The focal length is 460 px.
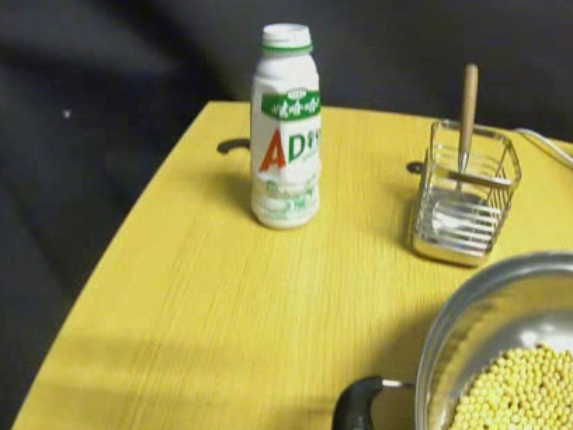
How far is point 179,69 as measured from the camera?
64.6 centimetres

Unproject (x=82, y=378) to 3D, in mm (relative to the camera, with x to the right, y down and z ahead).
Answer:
(-141, 121, 264)

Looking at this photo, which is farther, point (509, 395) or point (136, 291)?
point (136, 291)

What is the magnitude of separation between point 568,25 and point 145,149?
0.743 metres

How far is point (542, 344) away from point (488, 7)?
0.582 metres

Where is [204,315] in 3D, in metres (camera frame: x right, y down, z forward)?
(-0.061, 0.083, 0.320)

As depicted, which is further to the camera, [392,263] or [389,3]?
[389,3]

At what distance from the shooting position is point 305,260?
37.6cm

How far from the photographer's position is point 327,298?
34.0 cm

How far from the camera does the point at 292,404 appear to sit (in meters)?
0.259

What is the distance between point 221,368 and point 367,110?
1.699ft

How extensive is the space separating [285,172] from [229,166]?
148 mm

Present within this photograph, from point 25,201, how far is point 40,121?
0.514 ft

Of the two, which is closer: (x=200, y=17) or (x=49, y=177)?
(x=200, y=17)

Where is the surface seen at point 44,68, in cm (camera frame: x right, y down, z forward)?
(-36.8, -27.6, 59.6)

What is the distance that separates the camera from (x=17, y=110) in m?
0.612

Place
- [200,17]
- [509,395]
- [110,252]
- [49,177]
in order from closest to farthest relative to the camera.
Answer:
[509,395] < [110,252] < [200,17] < [49,177]

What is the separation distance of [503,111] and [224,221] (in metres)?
0.555

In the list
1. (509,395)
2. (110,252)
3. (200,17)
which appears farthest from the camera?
(200,17)

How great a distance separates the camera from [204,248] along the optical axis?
1.261 ft

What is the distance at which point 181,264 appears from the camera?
0.365 metres

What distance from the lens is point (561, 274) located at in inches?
11.06

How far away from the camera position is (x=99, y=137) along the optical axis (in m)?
0.697
